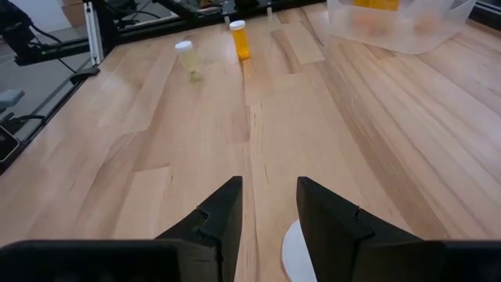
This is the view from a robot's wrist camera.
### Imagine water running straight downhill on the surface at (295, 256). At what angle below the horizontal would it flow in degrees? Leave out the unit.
2

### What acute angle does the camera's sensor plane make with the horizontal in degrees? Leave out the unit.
49

